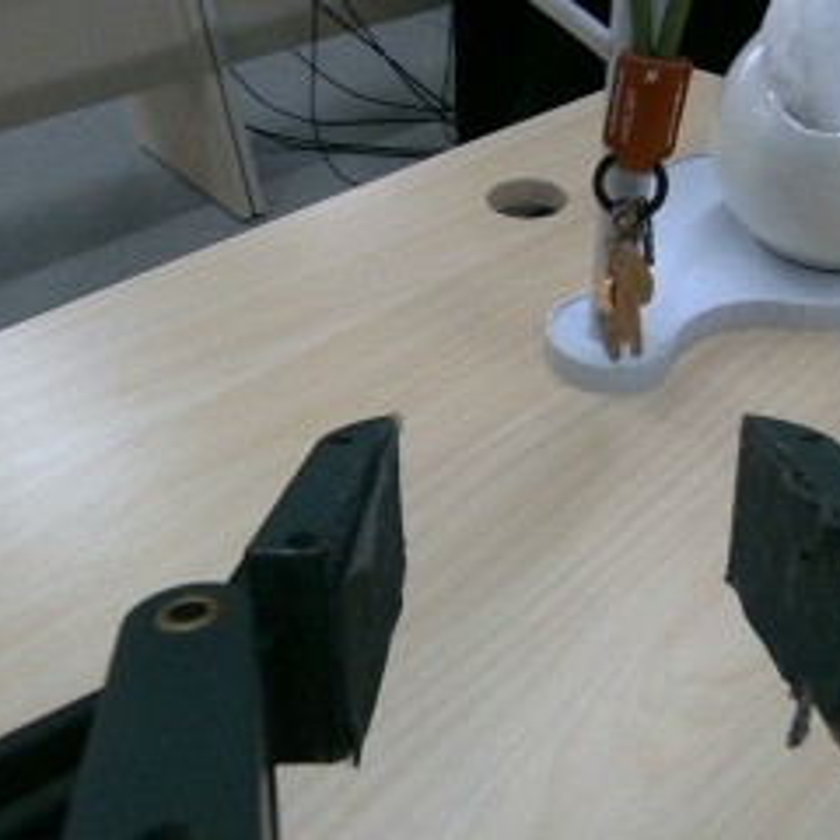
Operator: I'd like to know the width of the orange tag at column 649, row 96.
Options: 2 cm | 1 cm
Robot: 2 cm
Operator: Of the white stand at column 729, row 288 and the orange tag at column 649, row 96, which has the smaller depth?
Options: the white stand | the orange tag
Robot: the orange tag
Operator: What's your best estimate of how long the orange tag at column 649, row 96 is?
Options: 16 cm | 4 cm | 35 cm | 8 cm
Robot: 4 cm
